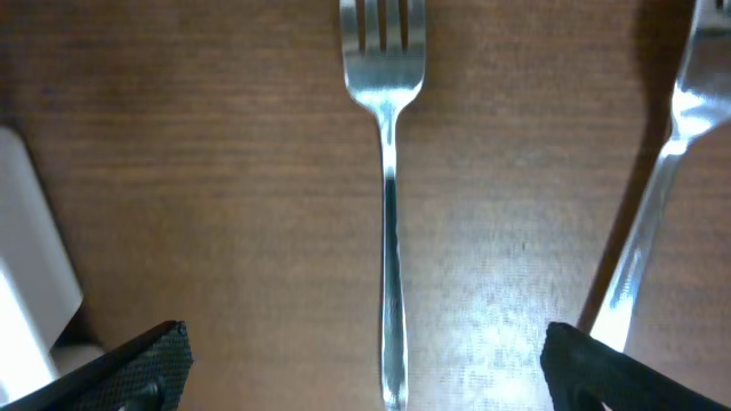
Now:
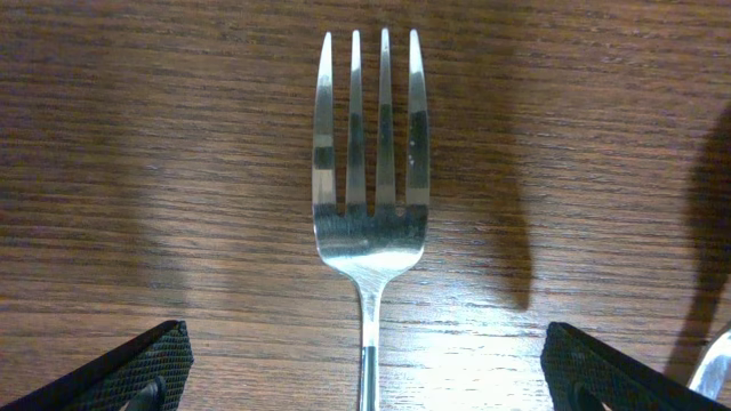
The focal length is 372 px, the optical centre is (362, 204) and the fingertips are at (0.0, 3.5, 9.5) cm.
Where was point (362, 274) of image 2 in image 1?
[380, 107]
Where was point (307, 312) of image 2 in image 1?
[340, 153]
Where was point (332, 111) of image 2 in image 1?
out of view
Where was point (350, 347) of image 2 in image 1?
[374, 181]
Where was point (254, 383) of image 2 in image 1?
[301, 217]
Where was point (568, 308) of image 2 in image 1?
[546, 139]
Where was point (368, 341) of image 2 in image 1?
[387, 175]
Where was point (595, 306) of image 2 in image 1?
[567, 137]
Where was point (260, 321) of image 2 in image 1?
[304, 164]
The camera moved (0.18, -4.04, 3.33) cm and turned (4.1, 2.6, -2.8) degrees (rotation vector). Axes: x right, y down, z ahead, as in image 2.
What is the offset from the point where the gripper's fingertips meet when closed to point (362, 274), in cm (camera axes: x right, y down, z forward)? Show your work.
Match in image 1: (380, 107)
Lens distortion: small
With the camera's turn undone = (380, 107) rotated by (-4.1, -2.6, 2.8) degrees = (367, 136)
Disparity in y = 136 - 274 = -138 px
Pixels from centre = 136 - 204 = -68 px
Depth = (focal length * move down - pixels from centre * move ahead) / disparity = (372 * (-4.04) - (-68) * 3.33) / (-138) = (-1502.88 - (-226.44)) / (-138) = -1276.44 / (-138) = 9.2 cm
Right of the camera = (x - centre x) * depth / focal length = (362 - 362) * 9.2 / 372 = 0.0 cm
Down from the camera = (y - centre y) * depth / focal length = (274 - 204) * 9.2 / 372 = 1.7 cm
Offset = (right, down, depth) - fingertips = (0.0, 1.7, 9.2) - (0.0, 3.5, 9.5) = (0.0, -1.8, -0.3) cm
Between the fingers? maybe
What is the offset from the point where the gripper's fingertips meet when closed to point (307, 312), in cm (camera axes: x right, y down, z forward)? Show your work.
Match in image 1: (340, 153)
Lens distortion: small
With the camera's turn undone = (340, 153) rotated by (-4.1, -2.6, 2.8) degrees = (325, 178)
Disparity in y = 178 - 312 = -134 px
Pixels from centre = 178 - 204 = -26 px
Depth = (focal length * move down - pixels from centre * move ahead) / disparity = (372 * (-4.04) - (-26) * 3.33) / (-134) = (-1502.88 - (-86.58)) / (-134) = -1416.3 / (-134) = 10.6 cm
Right of the camera = (x - centre x) * depth / focal length = (307 - 362) * 10.6 / 372 = -1.6 cm
Down from the camera = (y - centre y) * depth / focal length = (312 - 204) * 10.6 / 372 = 3.1 cm
Offset = (right, down, depth) - fingertips = (-1.6, 3.1, 10.6) - (0.0, 3.5, 9.5) = (-1.6, -0.4, 1.1) cm
Between the fingers? maybe
